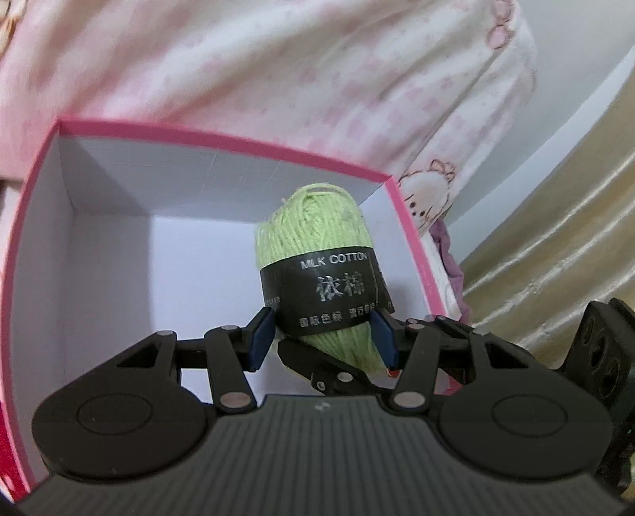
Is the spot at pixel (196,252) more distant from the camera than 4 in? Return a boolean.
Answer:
true
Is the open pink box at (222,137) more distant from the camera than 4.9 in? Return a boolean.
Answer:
true
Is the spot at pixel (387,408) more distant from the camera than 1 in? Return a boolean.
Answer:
true
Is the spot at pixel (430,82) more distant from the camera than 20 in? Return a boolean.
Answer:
false
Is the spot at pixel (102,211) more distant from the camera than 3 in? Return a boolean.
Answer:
true
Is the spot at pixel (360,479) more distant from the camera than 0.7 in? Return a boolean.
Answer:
true
